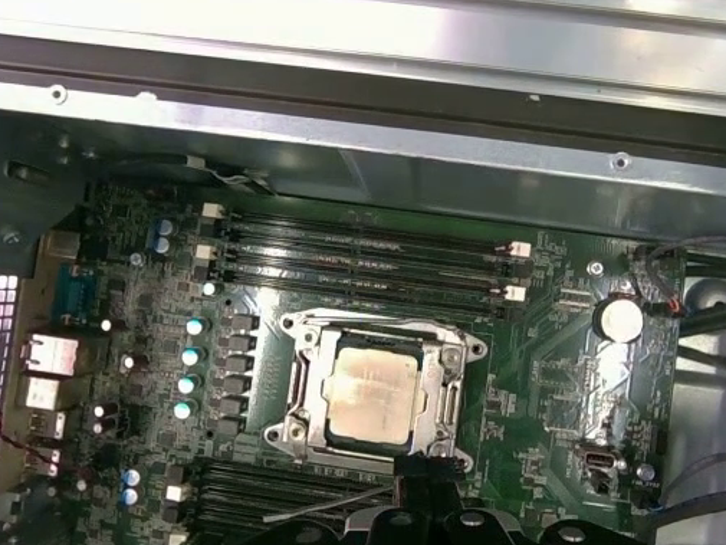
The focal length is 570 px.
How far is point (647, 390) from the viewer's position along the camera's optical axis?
0.894ft

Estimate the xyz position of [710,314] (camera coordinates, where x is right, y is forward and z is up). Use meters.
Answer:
(0.177, 0.278, -0.021)

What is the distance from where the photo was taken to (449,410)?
0.906 ft

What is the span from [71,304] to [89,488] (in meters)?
0.094

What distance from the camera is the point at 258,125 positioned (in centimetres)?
14.0

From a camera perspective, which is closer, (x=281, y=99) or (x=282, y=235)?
(x=281, y=99)

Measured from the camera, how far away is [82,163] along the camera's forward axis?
0.250m

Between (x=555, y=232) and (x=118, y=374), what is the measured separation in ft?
0.767

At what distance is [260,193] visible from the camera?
0.295 m

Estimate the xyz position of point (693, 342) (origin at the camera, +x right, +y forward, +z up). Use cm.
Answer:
(17.2, 28.6, -3.7)

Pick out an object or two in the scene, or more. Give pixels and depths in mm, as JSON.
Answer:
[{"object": "motherboard", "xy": [567, 387], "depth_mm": 276}, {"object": "socket", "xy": [375, 399], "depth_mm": 277}]

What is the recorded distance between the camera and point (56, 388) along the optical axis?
0.273 metres

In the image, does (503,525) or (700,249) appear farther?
(700,249)

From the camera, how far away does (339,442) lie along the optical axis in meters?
0.283

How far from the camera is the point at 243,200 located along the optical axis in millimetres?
296

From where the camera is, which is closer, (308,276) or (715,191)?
(715,191)

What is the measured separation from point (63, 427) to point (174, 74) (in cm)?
21.6

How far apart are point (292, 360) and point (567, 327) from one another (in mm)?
137
